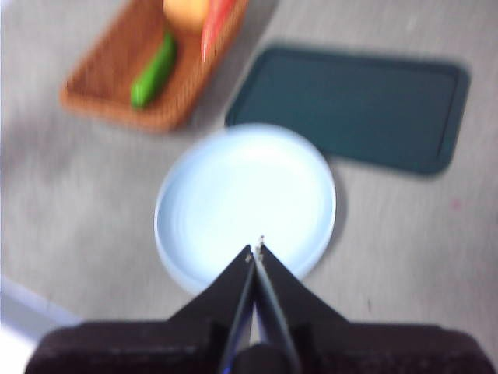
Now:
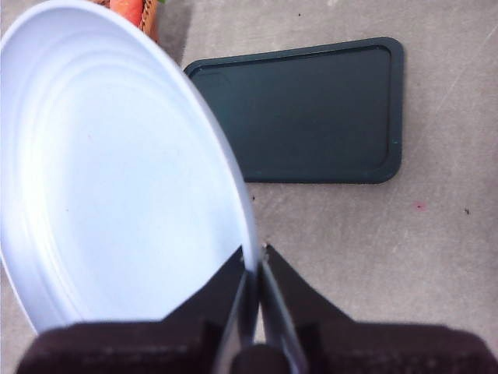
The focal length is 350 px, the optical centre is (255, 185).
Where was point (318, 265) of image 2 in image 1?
[355, 234]
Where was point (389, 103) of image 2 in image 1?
[447, 115]
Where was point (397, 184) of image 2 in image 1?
[440, 182]
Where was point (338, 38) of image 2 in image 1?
[411, 54]
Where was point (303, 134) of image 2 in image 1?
[364, 125]
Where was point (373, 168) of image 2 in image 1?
[421, 165]
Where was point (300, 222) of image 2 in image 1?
[346, 196]
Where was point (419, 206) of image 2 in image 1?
[456, 203]
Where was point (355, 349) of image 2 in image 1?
on the gripper
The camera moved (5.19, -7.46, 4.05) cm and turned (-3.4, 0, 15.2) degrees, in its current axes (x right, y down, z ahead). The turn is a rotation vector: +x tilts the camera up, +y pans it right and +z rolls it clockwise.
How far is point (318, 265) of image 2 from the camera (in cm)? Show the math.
Match in image 1: (355, 234)
Lens distortion: small
Without the rotation = (355, 234) rotated by (3.4, 0, -15.2) degrees = (361, 185)
Parallax in y = 185 - 265 = -80 px
Pixels from centre = 185 - 185 = 0 px
Depth = (focal length × move down - pixels from centre × move ahead) / parallax = (350 × (-7.46) - 0 × 4.05) / (-80) = (-2611 - 0) / (-80) = -2611 / (-80) = 32.6 cm
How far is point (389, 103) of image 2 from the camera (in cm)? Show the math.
Match in image 1: (447, 115)
Lens distortion: small
Without the rotation = (447, 115) rotated by (3.4, 0, -15.2) degrees = (422, 44)
Parallax in y = 44 - 103 = -59 px
Pixels from centre = 44 - 185 = -141 px
Depth = (focal length × move down - pixels from centre × move ahead) / parallax = (350 × (-7.46) - (-141) × 4.05) / (-59) = (-2611 - (-571.05)) / (-59) = -2039.95 / (-59) = 34.6 cm
